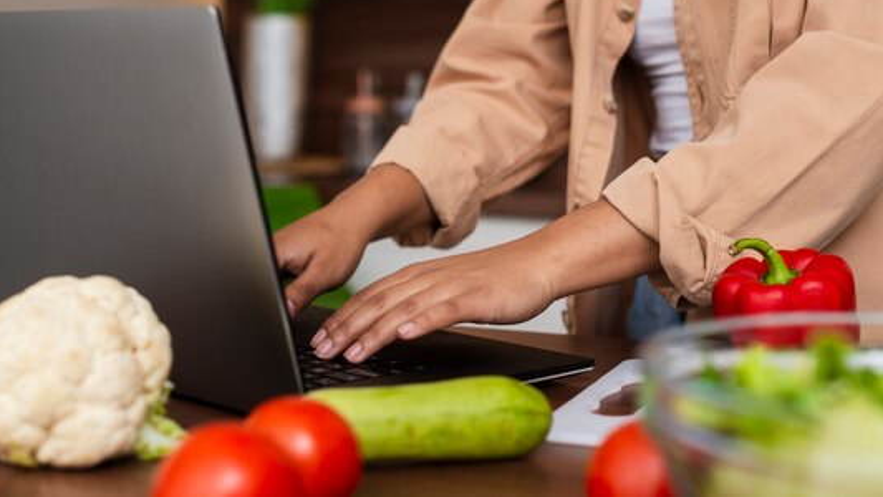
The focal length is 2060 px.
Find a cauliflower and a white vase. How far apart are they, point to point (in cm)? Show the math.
Cauliflower: pixel (68, 376), depth ≈ 117.4 cm
White vase: pixel (275, 83), depth ≈ 343.1 cm
Difference in the image plane ≈ 24.4 cm
Depth difference = 343.1 − 117.4 = 225.7 cm
Distance = √(difference in the image plane² + depth difference²) = √(24.4² + 225.7²) = 227.0 cm
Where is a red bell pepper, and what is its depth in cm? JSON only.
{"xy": [782, 285], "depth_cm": 144.3}
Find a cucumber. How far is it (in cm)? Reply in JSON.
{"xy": [443, 418], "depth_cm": 119.7}
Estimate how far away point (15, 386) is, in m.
1.177
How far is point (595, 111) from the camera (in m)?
1.871
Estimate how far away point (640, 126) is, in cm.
194.4
